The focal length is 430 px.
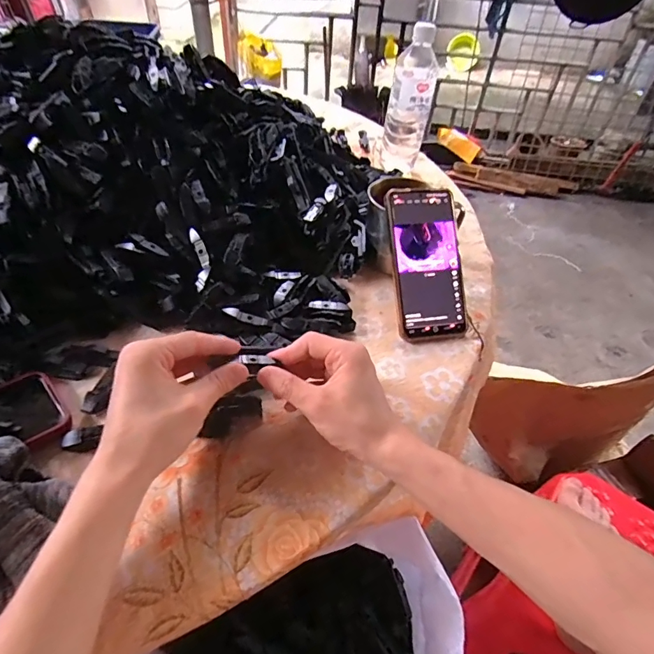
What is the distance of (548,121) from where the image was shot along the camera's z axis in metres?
2.112

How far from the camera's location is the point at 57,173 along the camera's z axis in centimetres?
43.8

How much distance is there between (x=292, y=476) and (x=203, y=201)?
30.8cm

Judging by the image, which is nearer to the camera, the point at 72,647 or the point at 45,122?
the point at 72,647

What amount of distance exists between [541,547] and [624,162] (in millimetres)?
2482

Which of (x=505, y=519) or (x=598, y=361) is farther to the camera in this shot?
(x=598, y=361)

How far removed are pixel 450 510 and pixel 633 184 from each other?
2.533 m

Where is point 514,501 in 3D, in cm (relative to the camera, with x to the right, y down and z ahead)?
(12.6, 11.7, 29.1)

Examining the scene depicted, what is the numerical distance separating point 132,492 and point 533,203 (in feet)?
7.767

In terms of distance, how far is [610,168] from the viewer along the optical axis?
2161mm

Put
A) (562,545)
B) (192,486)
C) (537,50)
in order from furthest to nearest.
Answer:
(537,50)
(192,486)
(562,545)

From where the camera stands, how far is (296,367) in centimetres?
36.9

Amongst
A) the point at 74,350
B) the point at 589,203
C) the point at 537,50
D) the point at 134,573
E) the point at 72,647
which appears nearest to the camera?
the point at 72,647

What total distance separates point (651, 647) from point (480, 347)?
0.291 metres

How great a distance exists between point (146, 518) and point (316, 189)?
418mm

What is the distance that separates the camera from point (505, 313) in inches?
66.03

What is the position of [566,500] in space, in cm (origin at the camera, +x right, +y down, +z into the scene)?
(36.3, 26.3, 65.6)

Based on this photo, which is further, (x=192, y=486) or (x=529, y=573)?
(x=192, y=486)

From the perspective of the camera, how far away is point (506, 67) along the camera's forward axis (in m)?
1.973

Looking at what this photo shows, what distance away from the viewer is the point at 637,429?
134.6 cm

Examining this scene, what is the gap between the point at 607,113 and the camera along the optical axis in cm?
205.1

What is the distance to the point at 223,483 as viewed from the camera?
34.5cm

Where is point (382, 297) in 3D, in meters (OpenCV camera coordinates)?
(0.067, -0.036, 0.522)
